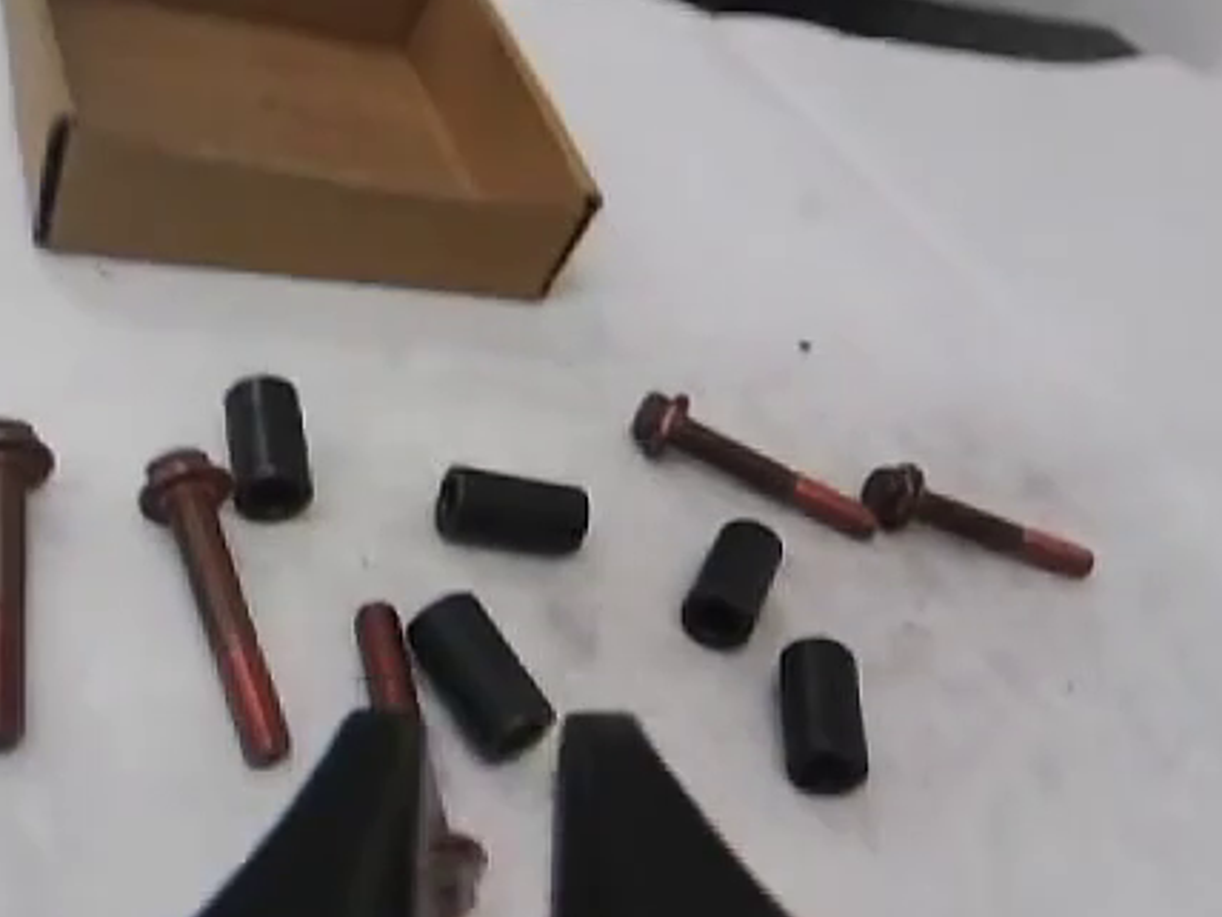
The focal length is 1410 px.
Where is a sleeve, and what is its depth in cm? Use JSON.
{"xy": [481, 672], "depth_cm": 28.5}
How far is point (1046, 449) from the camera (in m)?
0.458
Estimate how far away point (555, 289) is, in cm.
42.9
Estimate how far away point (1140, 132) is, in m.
0.736
